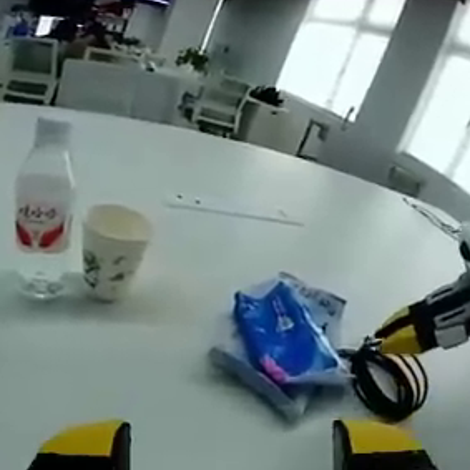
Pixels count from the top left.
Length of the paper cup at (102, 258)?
roughly 0.095 meters
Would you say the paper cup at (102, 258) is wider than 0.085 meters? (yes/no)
no
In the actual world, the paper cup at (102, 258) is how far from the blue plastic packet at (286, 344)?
roughly 0.200 meters
